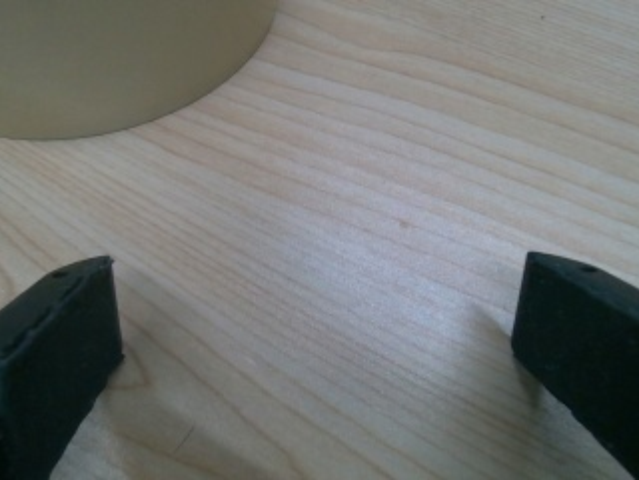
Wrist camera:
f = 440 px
What's the distance to the point at 92,31 from the camera position? Use centimeters. -> 9.3
How much distance separates the camera from the point at 144,31? Use centimeters. -> 10.1
Looking at this photo, would you say the point at 70,307 is nearer to the camera than the point at 248,305? (yes/no) -> Yes
What distance is the point at 24,79 from the camera at? Use centimeters. -> 9.8
Find the distance between the point at 216,327 and the camera. Use centimeters. -> 9.8
If I'm looking through this camera, how far away is the point at 188,279? Use centimeters. -> 10.2
